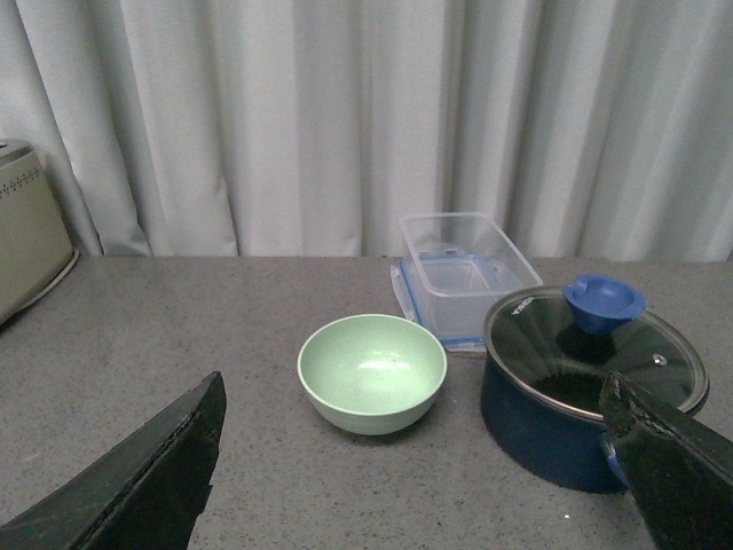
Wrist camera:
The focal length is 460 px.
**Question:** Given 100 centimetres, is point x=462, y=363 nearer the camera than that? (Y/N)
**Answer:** Y

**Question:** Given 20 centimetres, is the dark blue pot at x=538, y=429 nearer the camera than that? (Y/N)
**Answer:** N

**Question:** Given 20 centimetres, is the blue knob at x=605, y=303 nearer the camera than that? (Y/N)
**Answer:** N

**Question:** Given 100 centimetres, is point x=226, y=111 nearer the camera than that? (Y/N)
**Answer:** Y

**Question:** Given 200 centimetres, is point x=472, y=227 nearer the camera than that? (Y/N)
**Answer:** Y

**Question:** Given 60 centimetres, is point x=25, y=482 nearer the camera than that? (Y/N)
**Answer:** Y

